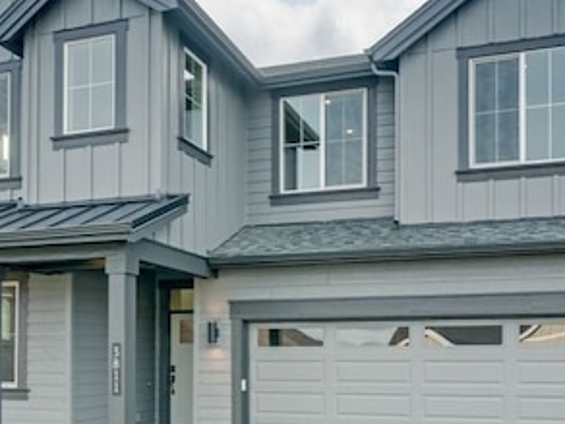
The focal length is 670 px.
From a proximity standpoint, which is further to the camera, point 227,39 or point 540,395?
point 227,39

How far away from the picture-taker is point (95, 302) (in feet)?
29.1

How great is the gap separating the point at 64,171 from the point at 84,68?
132 cm

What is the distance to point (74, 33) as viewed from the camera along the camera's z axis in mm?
8511

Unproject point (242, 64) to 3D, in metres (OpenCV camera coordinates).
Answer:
(-0.56, -2.06, 9.48)

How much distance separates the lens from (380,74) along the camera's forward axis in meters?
9.15

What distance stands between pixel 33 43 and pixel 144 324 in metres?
4.10

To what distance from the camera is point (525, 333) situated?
7793 millimetres

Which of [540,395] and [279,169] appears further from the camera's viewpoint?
[279,169]

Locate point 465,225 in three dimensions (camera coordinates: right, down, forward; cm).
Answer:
(228, 17, 833)

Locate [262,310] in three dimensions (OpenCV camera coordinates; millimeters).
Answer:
(-262, 1280, 8654)

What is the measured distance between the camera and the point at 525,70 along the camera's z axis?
836cm

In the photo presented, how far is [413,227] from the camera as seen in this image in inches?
336

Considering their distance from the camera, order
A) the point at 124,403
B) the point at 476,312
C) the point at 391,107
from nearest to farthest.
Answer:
the point at 124,403 → the point at 476,312 → the point at 391,107

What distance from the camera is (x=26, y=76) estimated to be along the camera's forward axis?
8789 mm

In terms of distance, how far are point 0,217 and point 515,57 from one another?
6658 millimetres

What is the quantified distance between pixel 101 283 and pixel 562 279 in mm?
5769

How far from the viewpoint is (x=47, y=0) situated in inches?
336

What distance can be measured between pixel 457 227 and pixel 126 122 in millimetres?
4234

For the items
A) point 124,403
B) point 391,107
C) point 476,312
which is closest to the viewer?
point 124,403

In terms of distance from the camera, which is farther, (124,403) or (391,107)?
(391,107)

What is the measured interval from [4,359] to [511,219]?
6787 millimetres

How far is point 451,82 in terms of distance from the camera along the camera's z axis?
8.61 m
